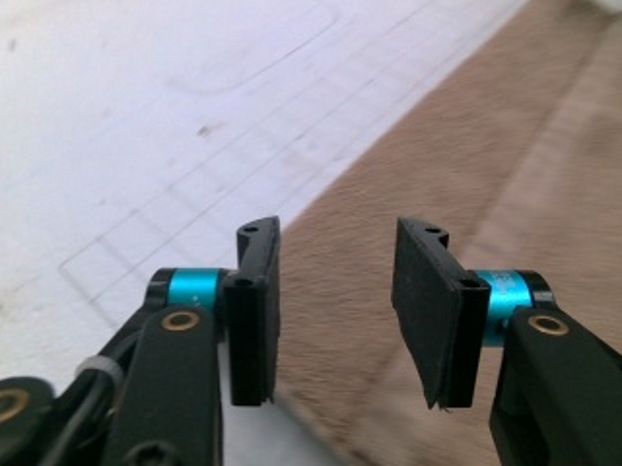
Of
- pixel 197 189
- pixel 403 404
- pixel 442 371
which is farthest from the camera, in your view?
pixel 197 189

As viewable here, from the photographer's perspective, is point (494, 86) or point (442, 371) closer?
point (442, 371)

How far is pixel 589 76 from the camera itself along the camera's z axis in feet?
0.91

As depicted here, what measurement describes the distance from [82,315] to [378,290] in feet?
0.39

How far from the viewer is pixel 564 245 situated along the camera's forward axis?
7.70 inches

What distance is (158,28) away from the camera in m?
0.29

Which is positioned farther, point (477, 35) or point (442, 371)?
point (477, 35)

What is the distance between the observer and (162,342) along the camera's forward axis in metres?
0.06

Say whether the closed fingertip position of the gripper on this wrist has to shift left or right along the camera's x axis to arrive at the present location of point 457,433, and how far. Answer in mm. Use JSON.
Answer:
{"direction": "right", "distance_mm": 42}

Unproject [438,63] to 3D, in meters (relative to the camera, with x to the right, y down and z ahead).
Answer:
(0.086, -0.116, 0.289)

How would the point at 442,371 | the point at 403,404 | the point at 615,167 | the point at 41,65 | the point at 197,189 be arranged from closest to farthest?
the point at 442,371 → the point at 403,404 → the point at 197,189 → the point at 615,167 → the point at 41,65

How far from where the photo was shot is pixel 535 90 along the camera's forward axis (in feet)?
0.87

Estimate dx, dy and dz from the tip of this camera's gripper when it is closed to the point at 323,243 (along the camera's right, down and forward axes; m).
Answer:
(-0.001, -0.003, 0.075)

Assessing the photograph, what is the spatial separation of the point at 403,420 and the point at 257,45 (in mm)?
243

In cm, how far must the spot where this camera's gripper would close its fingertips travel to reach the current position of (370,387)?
6.4

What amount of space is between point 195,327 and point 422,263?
4.8 cm

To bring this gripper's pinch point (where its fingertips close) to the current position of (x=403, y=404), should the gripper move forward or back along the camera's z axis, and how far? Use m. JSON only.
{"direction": "forward", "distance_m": 0.037}

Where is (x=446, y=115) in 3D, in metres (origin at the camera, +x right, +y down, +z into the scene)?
(0.078, -0.068, 0.246)

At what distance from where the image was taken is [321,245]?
0.616 ft

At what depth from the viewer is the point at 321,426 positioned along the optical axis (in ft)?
0.47

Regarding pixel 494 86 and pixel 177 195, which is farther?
pixel 494 86

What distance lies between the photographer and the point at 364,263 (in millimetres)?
184

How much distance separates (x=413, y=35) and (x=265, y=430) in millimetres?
283

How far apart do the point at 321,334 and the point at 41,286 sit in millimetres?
114

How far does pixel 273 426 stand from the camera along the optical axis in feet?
0.47

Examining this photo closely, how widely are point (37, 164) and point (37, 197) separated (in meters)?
0.02

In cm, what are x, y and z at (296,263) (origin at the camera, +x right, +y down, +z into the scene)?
(-0.6, 1.3, 18.1)
